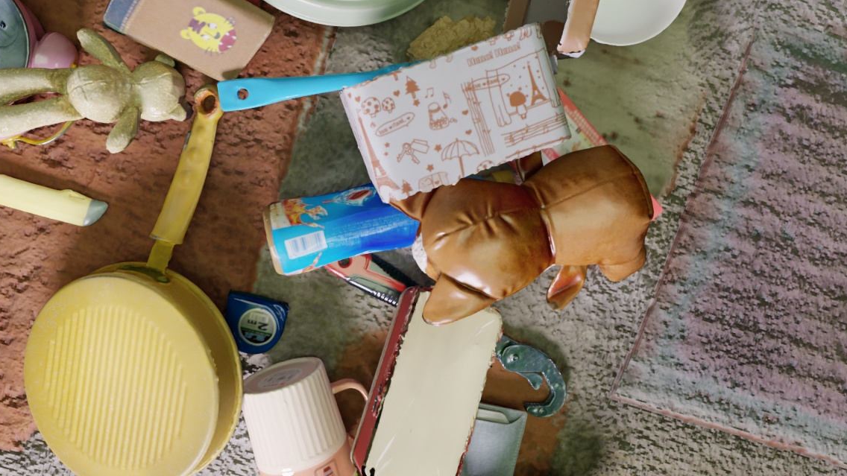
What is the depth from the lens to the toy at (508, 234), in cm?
54.5
